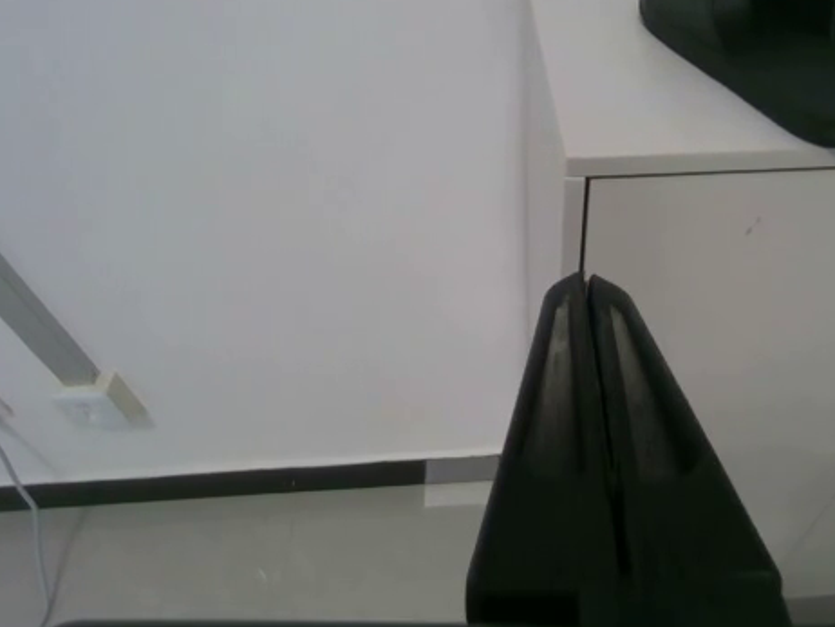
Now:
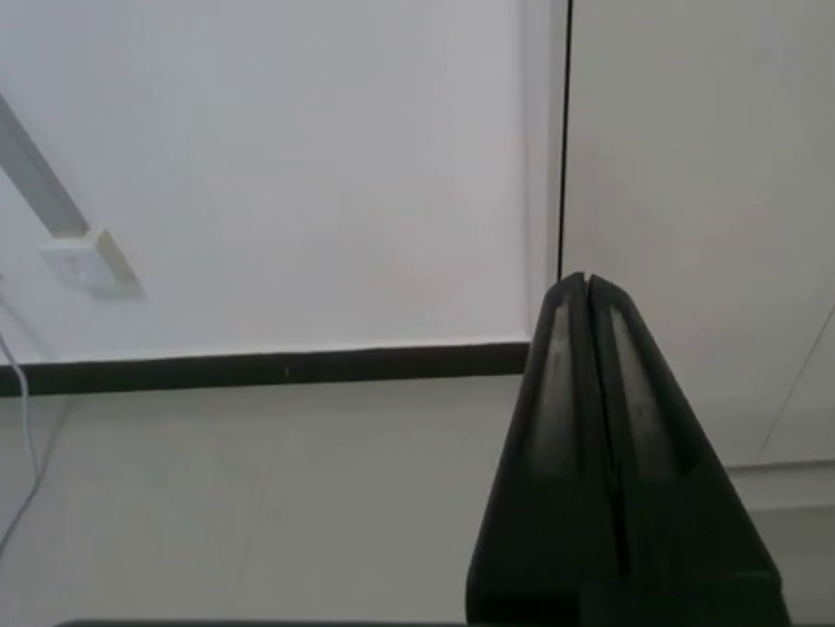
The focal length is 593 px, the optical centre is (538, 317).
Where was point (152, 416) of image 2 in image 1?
[162, 529]
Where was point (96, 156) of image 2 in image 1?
[105, 317]
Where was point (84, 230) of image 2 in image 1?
[94, 377]
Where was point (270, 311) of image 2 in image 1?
[277, 435]
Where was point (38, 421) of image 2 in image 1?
[50, 537]
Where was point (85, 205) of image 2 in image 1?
[94, 356]
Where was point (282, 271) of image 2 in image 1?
[289, 403]
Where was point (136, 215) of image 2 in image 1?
[144, 363]
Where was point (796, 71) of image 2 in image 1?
[795, 364]
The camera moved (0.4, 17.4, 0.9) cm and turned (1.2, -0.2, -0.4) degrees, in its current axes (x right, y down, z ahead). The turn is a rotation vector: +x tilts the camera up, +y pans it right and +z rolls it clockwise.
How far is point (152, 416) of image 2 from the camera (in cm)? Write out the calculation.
Same point in image 1: (162, 529)
Lens distortion: small
With the camera's turn undone = (162, 529) rotated by (-1.2, 0.2, 0.4) degrees = (160, 540)
Shift in y = 540 - 416 = 124 px
Pixels from centre = 540 - 317 = 223 px
Depth = (focal length * move down - pixels from centre * move ahead) / shift = (593 * 17.4 - 223 * 0.9) / 124 = (10318.2 - 200.7) / 124 = 10117.5 / 124 = 81.6 cm
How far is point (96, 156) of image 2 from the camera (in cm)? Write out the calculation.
Same point in image 1: (105, 317)
Lens distortion: small
With the camera's turn undone = (105, 317) rotated by (-1.2, 0.2, 0.4) degrees = (108, 326)
Shift in y = 326 - 156 = 170 px
Pixels from centre = 326 - 317 = 9 px
Depth = (focal length * move down - pixels from centre * move ahead) / shift = (593 * 17.4 - 9 * 0.9) / 170 = (10318.2 - 8.1) / 170 = 10310.1 / 170 = 60.6 cm
